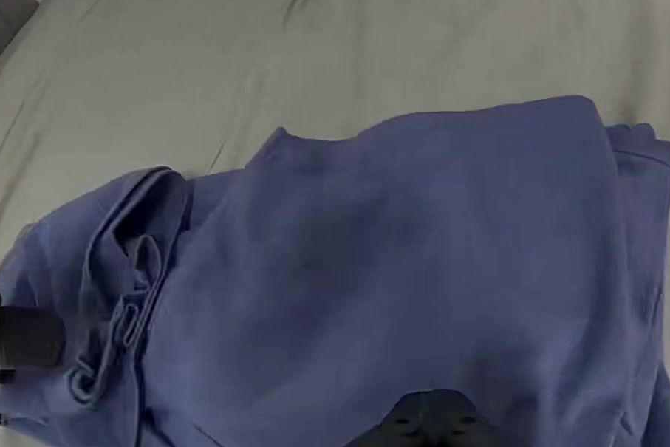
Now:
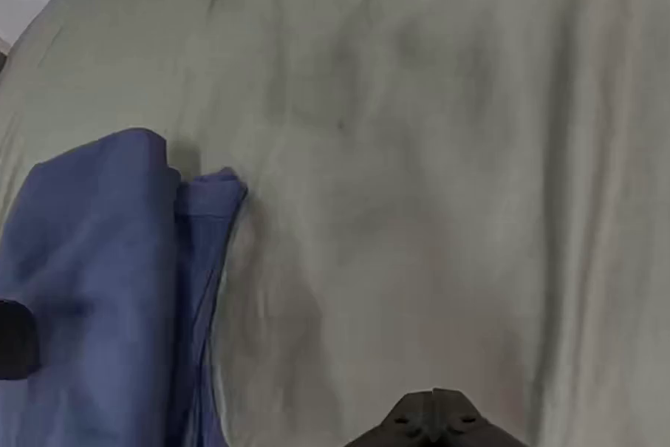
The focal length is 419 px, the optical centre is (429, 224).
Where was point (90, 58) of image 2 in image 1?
[147, 36]
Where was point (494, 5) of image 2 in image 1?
[563, 78]
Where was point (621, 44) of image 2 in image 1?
[669, 135]
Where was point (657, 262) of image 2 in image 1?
out of view
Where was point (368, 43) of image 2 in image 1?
[445, 91]
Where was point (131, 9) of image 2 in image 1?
out of view
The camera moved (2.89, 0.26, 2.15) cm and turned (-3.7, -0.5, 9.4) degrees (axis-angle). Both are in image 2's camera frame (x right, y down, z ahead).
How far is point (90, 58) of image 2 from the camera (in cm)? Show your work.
In image 1: (147, 36)
Lens distortion: too large to triangulate
Depth by eye ≈ 34.5 cm
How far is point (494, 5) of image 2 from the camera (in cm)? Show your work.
In image 1: (563, 78)
Lens distortion: too large to triangulate
Depth by eye ≈ 18.8 cm
